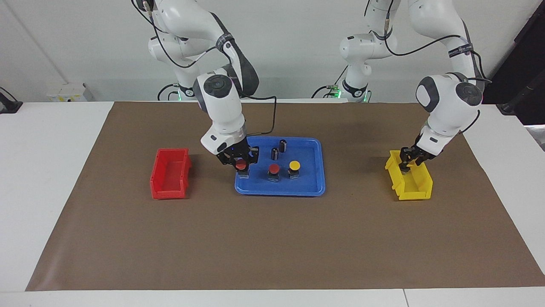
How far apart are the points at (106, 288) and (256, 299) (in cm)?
44.8
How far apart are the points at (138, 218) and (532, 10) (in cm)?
239.2
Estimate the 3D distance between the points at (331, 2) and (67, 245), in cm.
165.3
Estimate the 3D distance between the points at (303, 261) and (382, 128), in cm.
68.1
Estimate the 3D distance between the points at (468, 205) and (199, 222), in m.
0.97
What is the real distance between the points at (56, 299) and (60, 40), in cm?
155.6
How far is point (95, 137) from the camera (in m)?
1.10
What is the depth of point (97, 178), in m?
0.99
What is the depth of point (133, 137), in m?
1.11
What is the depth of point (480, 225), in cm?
91.8
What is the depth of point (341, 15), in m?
1.54
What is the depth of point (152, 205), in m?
0.93
